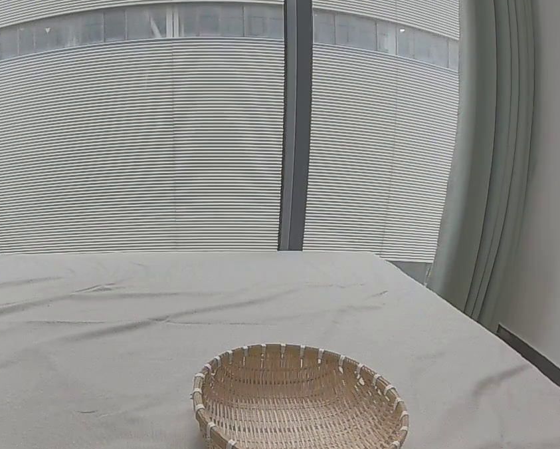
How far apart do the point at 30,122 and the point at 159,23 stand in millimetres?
683

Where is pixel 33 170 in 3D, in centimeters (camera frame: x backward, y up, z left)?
(-128.3, 29.2, 104.1)

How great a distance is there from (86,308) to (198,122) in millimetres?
950

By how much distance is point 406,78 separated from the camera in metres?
1.47

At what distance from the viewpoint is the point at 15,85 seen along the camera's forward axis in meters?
1.22

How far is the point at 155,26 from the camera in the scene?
133.4 cm

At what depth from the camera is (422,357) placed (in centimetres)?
66.6

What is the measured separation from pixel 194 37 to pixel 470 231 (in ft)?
4.57

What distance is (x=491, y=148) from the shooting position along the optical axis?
1453 millimetres

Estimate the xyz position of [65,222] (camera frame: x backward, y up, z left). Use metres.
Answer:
(-1.343, 0.049, 0.927)

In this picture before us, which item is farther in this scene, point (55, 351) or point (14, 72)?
point (14, 72)

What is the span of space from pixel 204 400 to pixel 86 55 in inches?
58.04

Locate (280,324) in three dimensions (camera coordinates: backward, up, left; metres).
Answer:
(-0.750, -0.218, -0.004)

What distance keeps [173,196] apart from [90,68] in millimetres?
652

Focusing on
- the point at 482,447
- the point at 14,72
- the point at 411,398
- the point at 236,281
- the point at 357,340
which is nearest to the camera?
the point at 482,447

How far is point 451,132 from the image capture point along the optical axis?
1.54m

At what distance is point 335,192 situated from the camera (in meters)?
1.50

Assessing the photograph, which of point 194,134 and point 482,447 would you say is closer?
point 482,447

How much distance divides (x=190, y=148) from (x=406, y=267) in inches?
43.11

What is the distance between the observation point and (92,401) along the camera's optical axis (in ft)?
1.38

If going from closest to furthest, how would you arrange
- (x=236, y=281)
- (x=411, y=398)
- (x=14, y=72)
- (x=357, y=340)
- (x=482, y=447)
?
(x=482, y=447) < (x=411, y=398) < (x=357, y=340) < (x=236, y=281) < (x=14, y=72)

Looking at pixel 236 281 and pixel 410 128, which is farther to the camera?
pixel 410 128

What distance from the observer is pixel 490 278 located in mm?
1533
